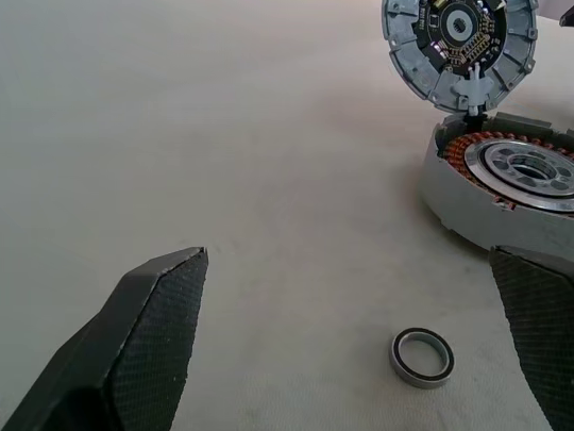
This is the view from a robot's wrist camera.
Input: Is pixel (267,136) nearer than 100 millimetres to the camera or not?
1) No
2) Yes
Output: 1) No
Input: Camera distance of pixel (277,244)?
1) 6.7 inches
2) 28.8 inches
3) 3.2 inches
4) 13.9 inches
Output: 1) 6.7 inches
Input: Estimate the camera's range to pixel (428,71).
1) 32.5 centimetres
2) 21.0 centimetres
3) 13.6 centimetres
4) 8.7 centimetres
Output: 2) 21.0 centimetres
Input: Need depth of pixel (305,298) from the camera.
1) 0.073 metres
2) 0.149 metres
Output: 2) 0.149 metres
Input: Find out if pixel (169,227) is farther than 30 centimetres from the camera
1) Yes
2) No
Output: 2) No
